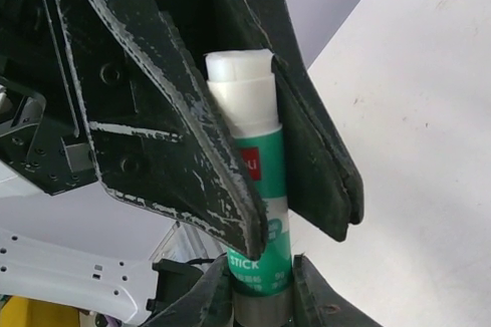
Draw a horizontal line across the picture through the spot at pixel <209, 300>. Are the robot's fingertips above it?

Yes.

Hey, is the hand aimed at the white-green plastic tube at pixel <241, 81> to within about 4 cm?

No

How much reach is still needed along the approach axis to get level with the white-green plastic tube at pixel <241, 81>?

Close to 0.011 m.

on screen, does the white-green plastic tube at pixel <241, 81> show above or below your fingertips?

The white-green plastic tube at pixel <241, 81> appears above the fingertips in the frame.

